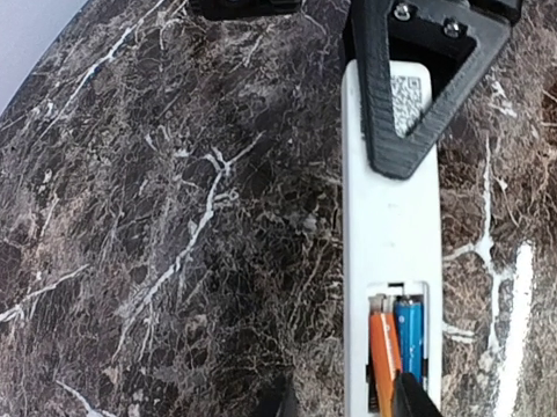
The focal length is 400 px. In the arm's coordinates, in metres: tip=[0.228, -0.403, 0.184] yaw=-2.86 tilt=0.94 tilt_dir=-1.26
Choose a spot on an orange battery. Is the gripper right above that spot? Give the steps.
Orange battery: pixel (385, 345)
Spot straight below the gripper: (349, 390)
Gap right in the image ≈ 0.013 m
Gap up in the image ≈ 0.016 m
Image right, in the arm's axes = (cos(yaw), sin(yaw)) = (cos(-2.86), sin(-2.86)) = (-0.961, -0.278)
Image up, in the arm's axes = (-sin(yaw), cos(yaw)) = (0.278, -0.961)
Move = gap right × image right + gap up × image up = 0.013 × (-0.961, -0.278) + 0.016 × (0.278, -0.961) = (-0.008, -0.019) m
Target = tip + move = (0.228, -0.403) + (-0.008, -0.019) = (0.220, -0.422) m
Length of the move = √((-0.008)² + (-0.019)²) = 0.021 m
Lined up (within 0.02 m)? 0.021 ≥ 0.02, so no
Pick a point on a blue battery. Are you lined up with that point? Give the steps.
Blue battery: pixel (408, 311)
Spot straight below the gripper: (349, 390)
Gap right in the image ≈ 0.022 m
Gap up in the image ≈ 0.028 m
Image right, in the arm's axes = (cos(yaw), sin(yaw)) = (cos(-2.86), sin(-2.86)) = (-0.961, -0.278)
Image up, in the arm's axes = (-sin(yaw), cos(yaw)) = (0.278, -0.961)
Move = gap right × image right + gap up × image up = 0.022 × (-0.961, -0.278) + 0.028 × (0.278, -0.961) = (-0.013, -0.033) m
Target = tip + move = (0.228, -0.403) + (-0.013, -0.033) = (0.215, -0.436) m
Length of the move = √((-0.013)² + (-0.033)²) = 0.035 m
Lined up (within 0.02 m)? 0.035 ≥ 0.02, so no
